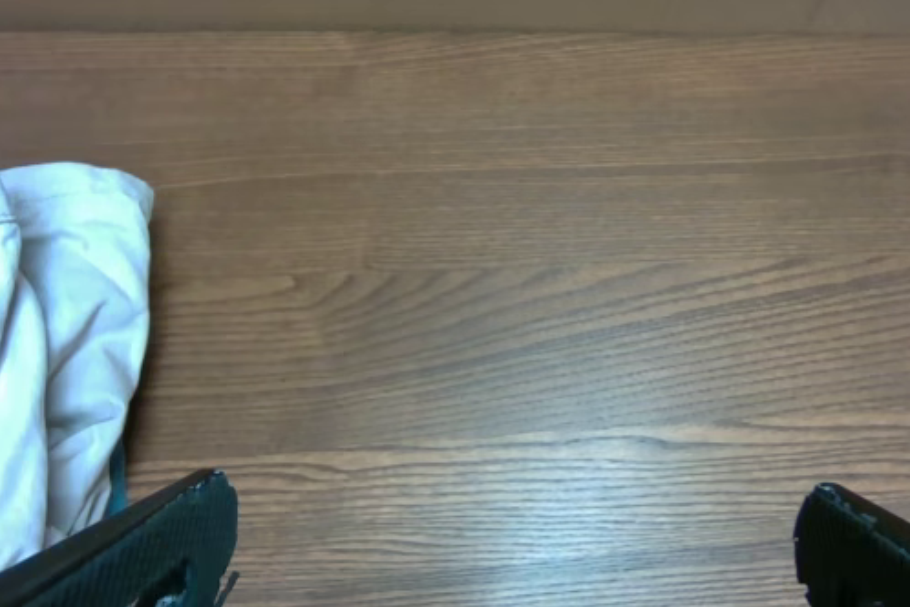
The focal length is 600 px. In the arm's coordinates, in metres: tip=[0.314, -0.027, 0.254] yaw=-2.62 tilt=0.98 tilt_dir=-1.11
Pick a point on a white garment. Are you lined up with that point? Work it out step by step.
White garment: pixel (41, 231)
Spot straight below the gripper: (476, 593)
Gap right in the image ≈ -0.259 m
Gap up in the image ≈ 0.179 m
Image right, in the arm's axes = (cos(yaw), sin(yaw)) = (cos(-2.62), sin(-2.62)) = (-0.867, -0.498)
Image up, in the arm's axes = (-sin(yaw), cos(yaw)) = (0.498, -0.867)
Move = gap right × image right + gap up × image up = -0.259 × (-0.867, -0.498) + 0.179 × (0.498, -0.867) = (0.314, -0.026) m
Goal = tip + move = (0.314, -0.027) + (0.314, -0.026) = (0.628, -0.053) m
Length of the move = √(0.314² + (-0.026)²) = 0.315 m
Lined up (within 0.02 m)? 0.315 ≥ 0.02, so no
